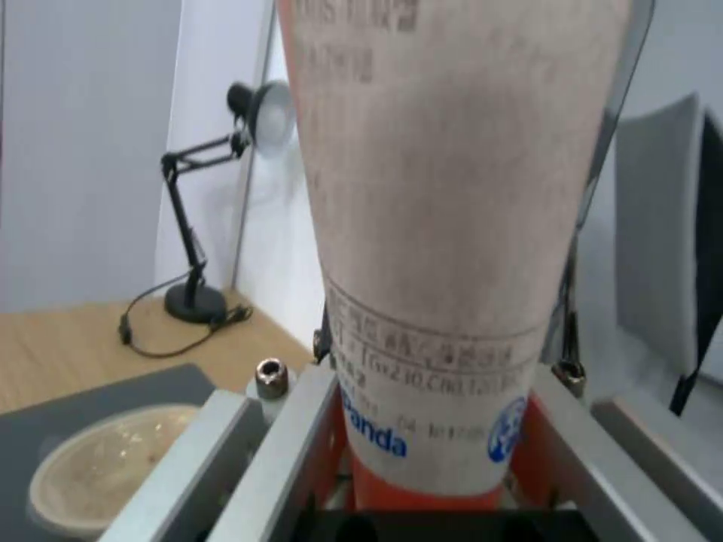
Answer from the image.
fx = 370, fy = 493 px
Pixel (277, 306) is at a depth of 94.7 cm.
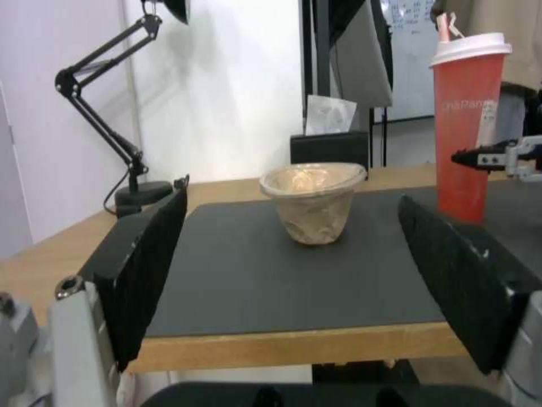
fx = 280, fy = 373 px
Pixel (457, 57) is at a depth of 34.3 cm.
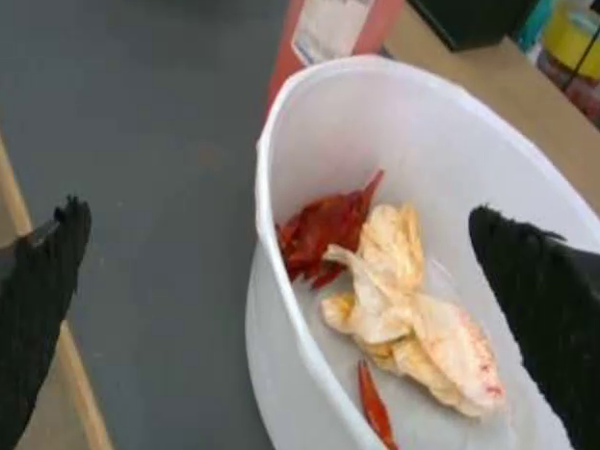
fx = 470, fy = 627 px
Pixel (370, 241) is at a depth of 34.1 cm.
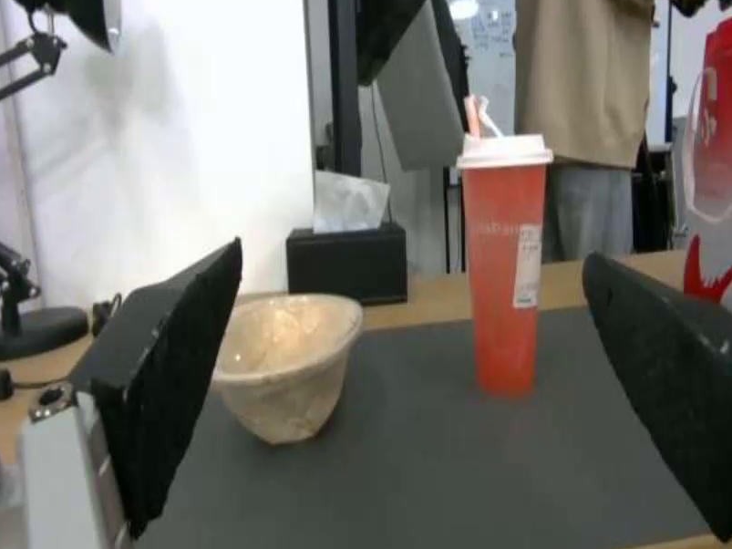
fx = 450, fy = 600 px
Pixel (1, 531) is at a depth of 7.1 cm.
